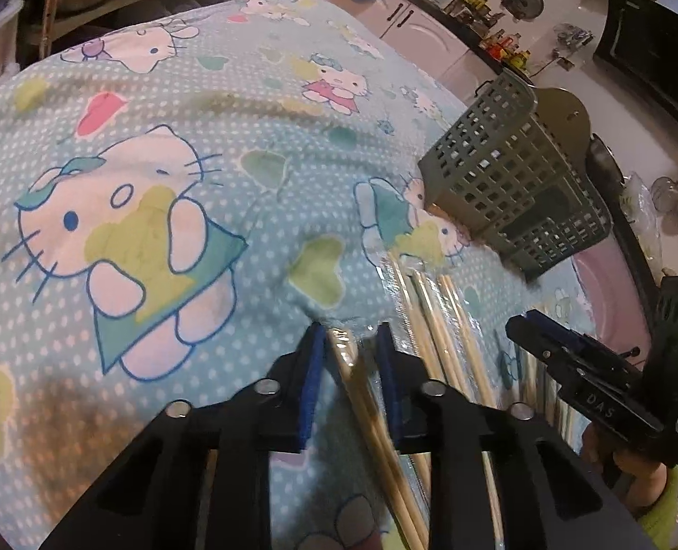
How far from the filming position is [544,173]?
0.171 m

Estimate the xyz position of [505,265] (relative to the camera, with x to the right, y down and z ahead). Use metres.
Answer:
(0.160, -0.008, 0.251)

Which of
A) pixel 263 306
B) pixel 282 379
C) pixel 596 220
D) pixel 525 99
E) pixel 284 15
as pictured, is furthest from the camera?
pixel 284 15

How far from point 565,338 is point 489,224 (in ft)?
0.388

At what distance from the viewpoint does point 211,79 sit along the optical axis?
0.146m

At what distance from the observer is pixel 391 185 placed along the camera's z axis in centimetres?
19.5

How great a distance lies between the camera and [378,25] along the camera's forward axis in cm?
107.7

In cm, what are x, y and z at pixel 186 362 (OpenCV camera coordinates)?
(-5.1, 3.0, 8.6)

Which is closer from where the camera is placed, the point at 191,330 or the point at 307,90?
the point at 191,330

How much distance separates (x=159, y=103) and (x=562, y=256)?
1.200 ft

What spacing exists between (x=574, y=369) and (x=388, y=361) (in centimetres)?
12.3

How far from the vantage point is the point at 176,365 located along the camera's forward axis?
8.3 cm

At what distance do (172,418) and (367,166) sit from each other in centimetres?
18.0

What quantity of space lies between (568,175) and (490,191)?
0.235ft

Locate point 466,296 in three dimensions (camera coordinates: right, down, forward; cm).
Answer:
(8.8, 1.6, 18.9)

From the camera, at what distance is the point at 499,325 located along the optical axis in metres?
0.199

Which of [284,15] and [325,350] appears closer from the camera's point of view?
[325,350]

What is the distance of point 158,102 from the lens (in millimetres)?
117

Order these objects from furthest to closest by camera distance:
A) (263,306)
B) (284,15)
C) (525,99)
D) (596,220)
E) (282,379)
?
(284,15), (596,220), (525,99), (263,306), (282,379)

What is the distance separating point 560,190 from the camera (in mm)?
180

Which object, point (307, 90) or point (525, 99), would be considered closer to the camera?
point (525, 99)

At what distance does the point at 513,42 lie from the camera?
1.147m

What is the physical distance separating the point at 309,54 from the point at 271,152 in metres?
0.183
